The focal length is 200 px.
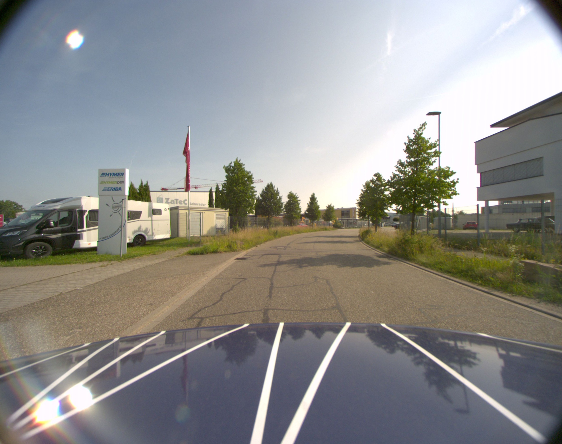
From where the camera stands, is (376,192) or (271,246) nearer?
(271,246)

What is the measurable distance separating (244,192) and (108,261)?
23.7ft

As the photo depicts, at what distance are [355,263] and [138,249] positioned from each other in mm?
11487

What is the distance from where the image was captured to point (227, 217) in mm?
20116

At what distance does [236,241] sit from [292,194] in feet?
54.2

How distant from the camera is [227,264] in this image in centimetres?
795

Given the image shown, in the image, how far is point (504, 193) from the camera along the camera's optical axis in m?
19.3

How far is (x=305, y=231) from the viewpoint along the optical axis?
96.2 ft

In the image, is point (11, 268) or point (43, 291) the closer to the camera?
point (43, 291)

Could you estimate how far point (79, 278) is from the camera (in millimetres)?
5757

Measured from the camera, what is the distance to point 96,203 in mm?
9613

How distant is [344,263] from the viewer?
7947 millimetres

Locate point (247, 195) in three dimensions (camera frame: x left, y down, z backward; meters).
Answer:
(2.22, -1.79, -12.46)

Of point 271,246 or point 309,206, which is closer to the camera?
point 271,246

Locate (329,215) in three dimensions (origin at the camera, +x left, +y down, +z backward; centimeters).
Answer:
(-957, -168, -4011)

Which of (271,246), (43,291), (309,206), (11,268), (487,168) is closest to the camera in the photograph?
(43,291)

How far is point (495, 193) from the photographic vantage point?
20.0 m

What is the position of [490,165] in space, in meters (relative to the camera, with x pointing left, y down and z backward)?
(-21.68, -6.15, -20.56)

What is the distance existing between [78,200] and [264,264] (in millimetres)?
9038

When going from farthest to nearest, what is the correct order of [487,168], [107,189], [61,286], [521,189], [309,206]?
[309,206] > [487,168] > [521,189] > [107,189] > [61,286]

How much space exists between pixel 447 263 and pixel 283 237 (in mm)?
14746

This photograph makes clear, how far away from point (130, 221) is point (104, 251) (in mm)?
2793

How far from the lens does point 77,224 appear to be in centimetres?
894
